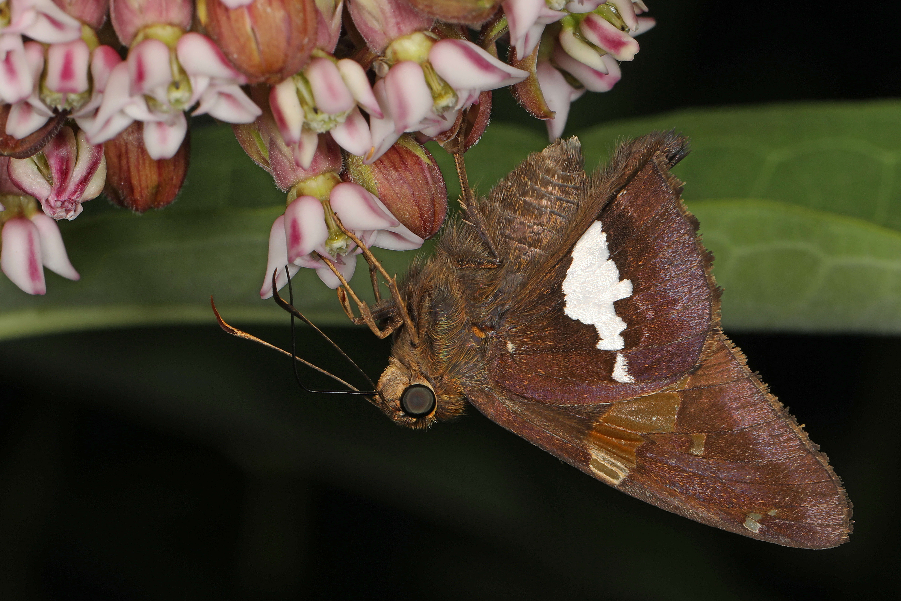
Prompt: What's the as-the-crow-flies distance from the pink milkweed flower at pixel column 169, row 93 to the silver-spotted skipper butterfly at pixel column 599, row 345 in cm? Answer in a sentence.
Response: Going straight from the pink milkweed flower at pixel column 169, row 93 to the silver-spotted skipper butterfly at pixel column 599, row 345 covers 3.0 cm.

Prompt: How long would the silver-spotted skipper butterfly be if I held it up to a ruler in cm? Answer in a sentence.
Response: The estimated length of the silver-spotted skipper butterfly is 3.4 cm.

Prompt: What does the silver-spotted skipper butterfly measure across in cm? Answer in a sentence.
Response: The breadth of the silver-spotted skipper butterfly is about 2.0 cm.

